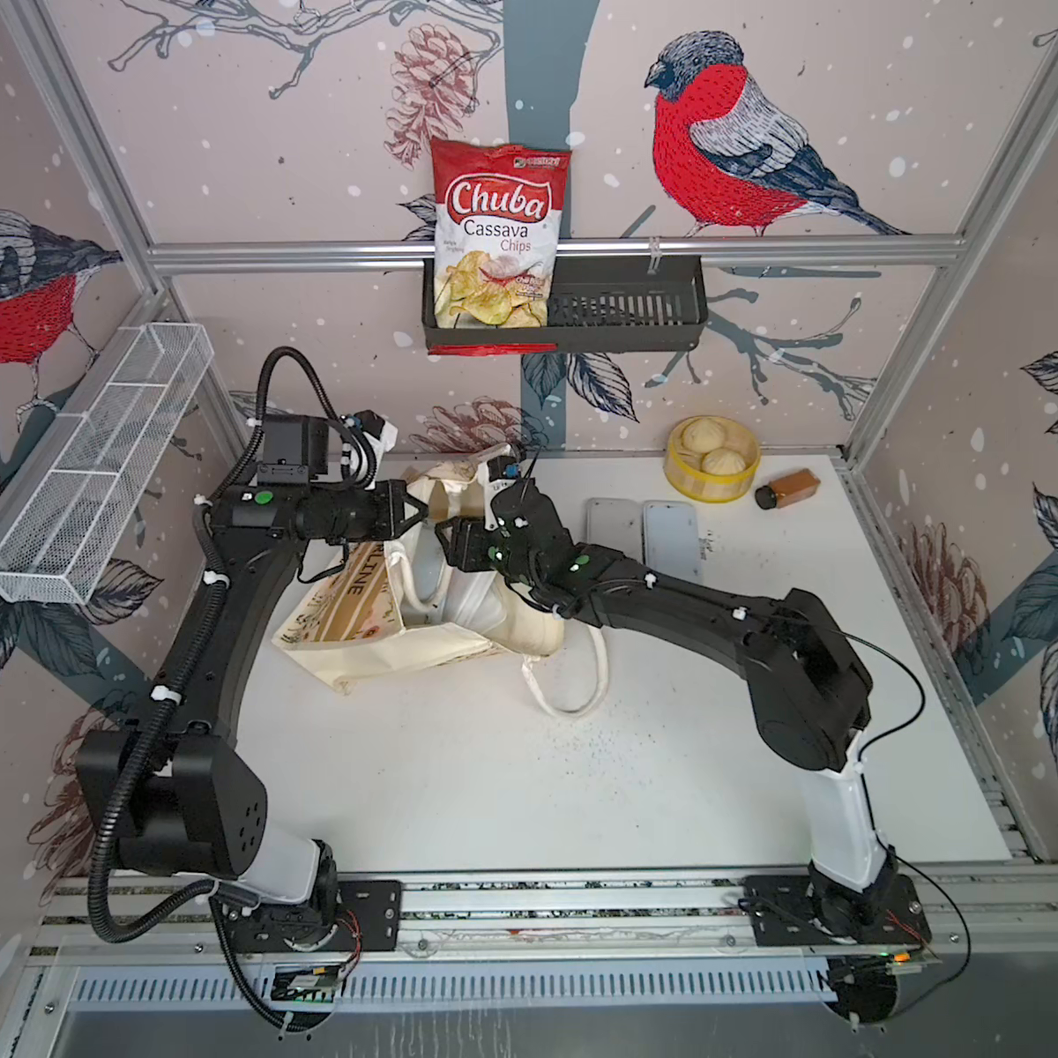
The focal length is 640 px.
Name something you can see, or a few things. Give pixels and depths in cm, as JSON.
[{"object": "white wire mesh tray", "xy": [57, 549], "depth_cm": 70.8}, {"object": "red Chuba cassava chips bag", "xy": [502, 208], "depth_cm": 84.5}, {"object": "small brown bottle", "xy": [801, 486], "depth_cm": 114.7}]
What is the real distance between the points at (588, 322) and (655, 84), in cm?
35.1
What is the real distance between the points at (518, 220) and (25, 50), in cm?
59.7
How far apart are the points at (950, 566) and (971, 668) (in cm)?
15.6
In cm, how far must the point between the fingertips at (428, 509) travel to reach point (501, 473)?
10.1
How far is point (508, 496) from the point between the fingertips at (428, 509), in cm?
12.5
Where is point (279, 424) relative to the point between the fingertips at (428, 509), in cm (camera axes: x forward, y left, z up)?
-17.9, 12.0, 8.2
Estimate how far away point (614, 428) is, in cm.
123.2
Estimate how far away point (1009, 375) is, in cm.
87.4
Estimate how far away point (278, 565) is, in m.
0.540
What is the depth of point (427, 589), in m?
0.884
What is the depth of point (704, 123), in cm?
85.2
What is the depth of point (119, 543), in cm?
71.8
